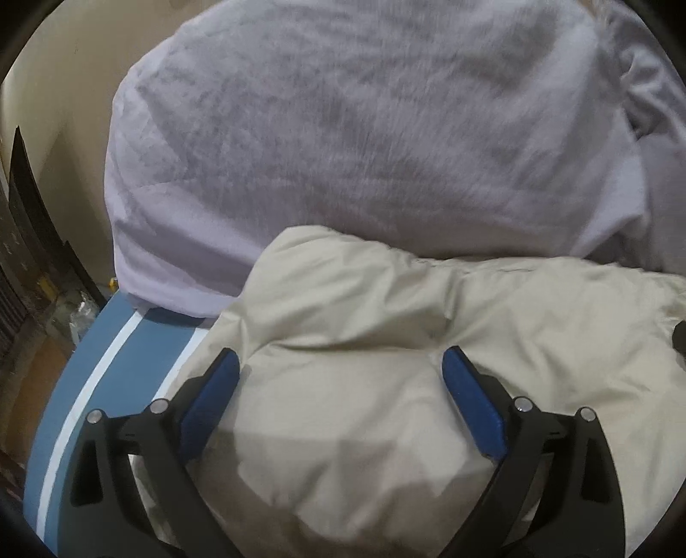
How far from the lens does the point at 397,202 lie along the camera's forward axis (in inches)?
5.73

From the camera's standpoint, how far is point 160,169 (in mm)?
164

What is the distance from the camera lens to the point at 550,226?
5.19 inches

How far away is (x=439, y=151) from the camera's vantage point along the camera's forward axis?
0.128 m

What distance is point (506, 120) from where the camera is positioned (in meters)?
0.111

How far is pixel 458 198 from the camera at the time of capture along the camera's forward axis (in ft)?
0.449

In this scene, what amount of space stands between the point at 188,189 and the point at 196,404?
16.2cm

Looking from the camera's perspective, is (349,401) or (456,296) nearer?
(349,401)

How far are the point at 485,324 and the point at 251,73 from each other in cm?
19.8

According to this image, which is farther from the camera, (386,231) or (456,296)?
(386,231)

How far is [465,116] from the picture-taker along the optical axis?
0.116 metres

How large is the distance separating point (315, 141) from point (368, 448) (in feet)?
0.504

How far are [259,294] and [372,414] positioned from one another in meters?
0.076

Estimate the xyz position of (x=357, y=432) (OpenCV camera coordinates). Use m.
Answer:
(0.006, 0.056, 0.087)

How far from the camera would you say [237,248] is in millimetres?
181

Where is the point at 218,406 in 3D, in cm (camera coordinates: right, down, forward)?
(-4.7, 4.8, 8.5)

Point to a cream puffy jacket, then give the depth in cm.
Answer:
(428, 326), 11.9 cm
